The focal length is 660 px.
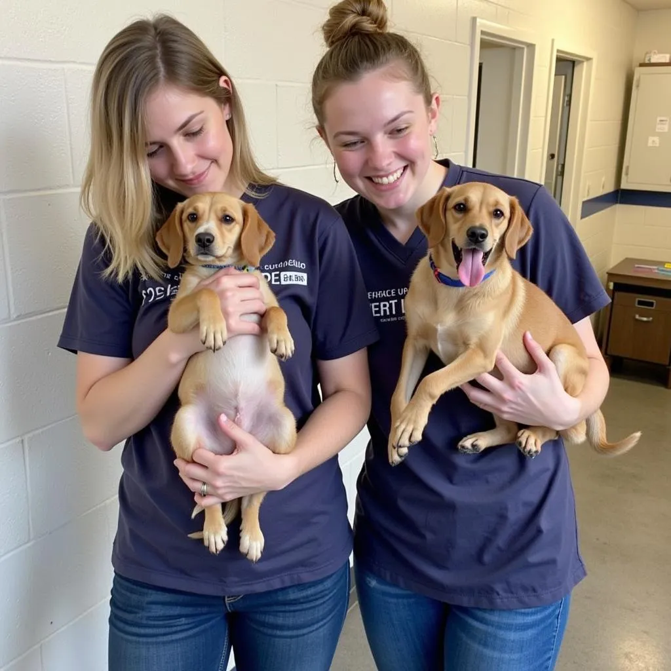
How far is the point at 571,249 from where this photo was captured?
4.37ft

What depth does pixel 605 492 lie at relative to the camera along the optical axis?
12.3ft

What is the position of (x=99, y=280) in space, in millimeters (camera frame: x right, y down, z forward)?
(-436, -101, 1219)

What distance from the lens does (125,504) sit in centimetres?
130

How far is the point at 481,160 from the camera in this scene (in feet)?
14.4

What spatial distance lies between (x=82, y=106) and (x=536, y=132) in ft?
11.4

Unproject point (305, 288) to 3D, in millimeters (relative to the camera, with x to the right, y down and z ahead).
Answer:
(-58, -90, 1261)

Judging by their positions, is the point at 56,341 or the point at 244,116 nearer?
the point at 244,116

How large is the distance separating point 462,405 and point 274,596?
517 millimetres

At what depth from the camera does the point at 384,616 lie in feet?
4.53

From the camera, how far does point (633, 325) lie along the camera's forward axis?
17.4ft

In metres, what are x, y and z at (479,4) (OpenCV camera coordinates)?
(0.75, -1.73, 3.43)

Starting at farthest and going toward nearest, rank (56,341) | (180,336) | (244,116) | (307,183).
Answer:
1. (307,183)
2. (56,341)
3. (244,116)
4. (180,336)

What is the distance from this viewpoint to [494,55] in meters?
4.17

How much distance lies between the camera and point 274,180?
4.52ft

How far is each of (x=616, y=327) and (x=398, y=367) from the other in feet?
14.9

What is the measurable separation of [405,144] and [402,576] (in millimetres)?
860

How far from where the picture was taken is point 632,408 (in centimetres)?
484

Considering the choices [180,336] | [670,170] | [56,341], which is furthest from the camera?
[670,170]

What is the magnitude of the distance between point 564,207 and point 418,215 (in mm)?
4370

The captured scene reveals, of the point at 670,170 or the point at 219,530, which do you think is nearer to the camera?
the point at 219,530

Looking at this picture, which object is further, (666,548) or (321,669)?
(666,548)

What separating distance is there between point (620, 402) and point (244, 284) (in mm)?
4446
